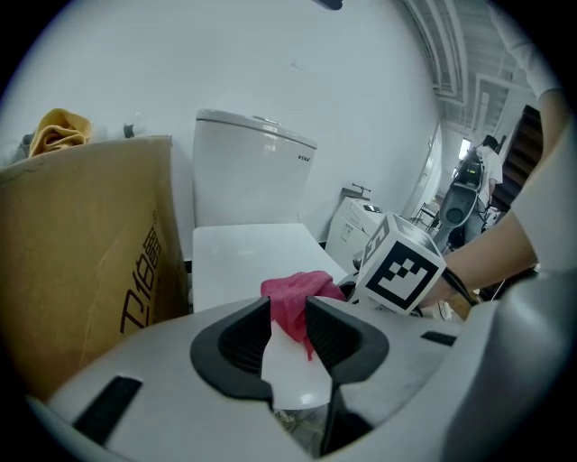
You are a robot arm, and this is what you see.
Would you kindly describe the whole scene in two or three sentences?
A wide-angle view shows a white toilet against a plain white wall, with a black two-fingered gripper holding a pink cloth near it. A cardboard box stands on the left with a yellow cloth on top, and a person's arm is visible on the right beside a white cube. In the background on the right, another person stands in a larger indoor space.
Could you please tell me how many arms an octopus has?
Eight arms
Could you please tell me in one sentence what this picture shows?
A black gripper holds a pink cloth in front of a white toilet, with a cardboard box standing to the left.
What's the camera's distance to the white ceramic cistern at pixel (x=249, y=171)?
Approximately 34.5cm.
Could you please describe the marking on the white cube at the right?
It has black-and-white square marker patterns on its faces.
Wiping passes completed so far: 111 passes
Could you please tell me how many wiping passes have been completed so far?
111 passes
